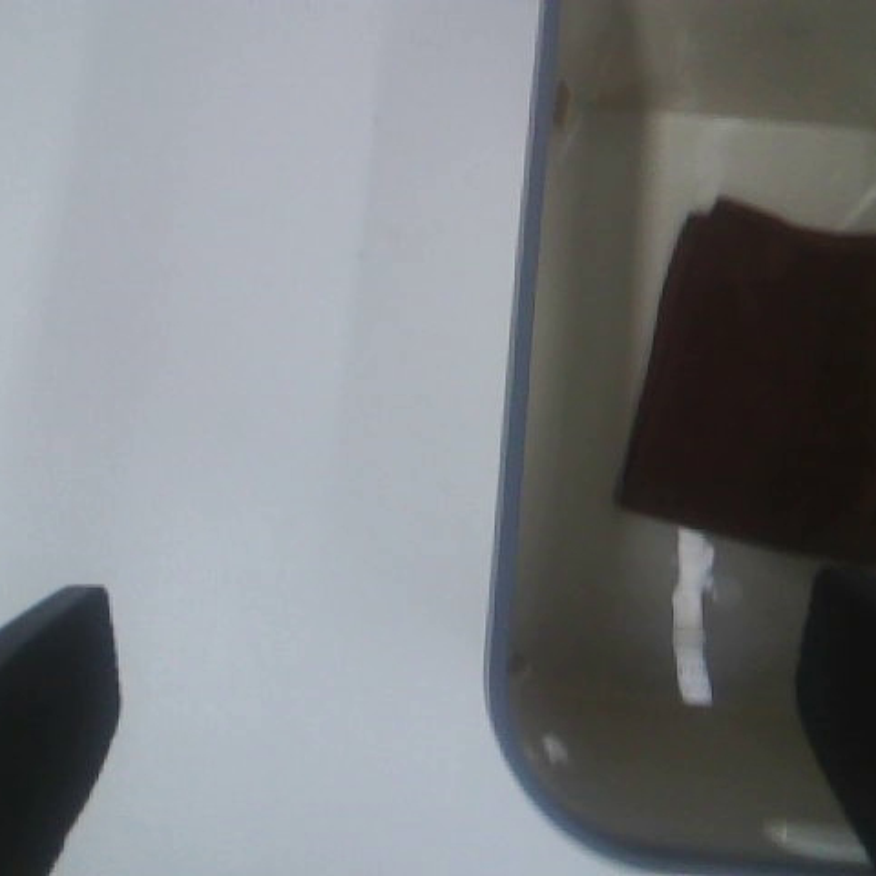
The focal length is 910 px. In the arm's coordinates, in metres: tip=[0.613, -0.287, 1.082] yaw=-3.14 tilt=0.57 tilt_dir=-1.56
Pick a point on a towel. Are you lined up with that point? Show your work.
Towel: at (792, 427)
Going straight down, the gripper lands at: (436, 608)
Gap right in the image ≈ 0.176 m
Gap up in the image ≈ 0.089 m
Image right, in the arm's axes = (cos(yaw), sin(yaw)) = (cos(-3.14), sin(-3.14)) = (-1.000, -0.002)
Image up, in the arm's axes = (-sin(yaw), cos(yaw)) = (0.002, -1.000)
Move = gap right × image right + gap up × image up = 0.176 × (-1.000, -0.002) + 0.089 × (0.002, -1.000) = (-0.176, -0.089) m
Target = tip + move = (0.613, -0.287) + (-0.176, -0.089) = (0.437, -0.376) m
Length of the move = √((-0.176)² + (-0.089)²) = 0.197 m
Lined up (within 0.02 m)? 0.197 ≥ 0.02, so no
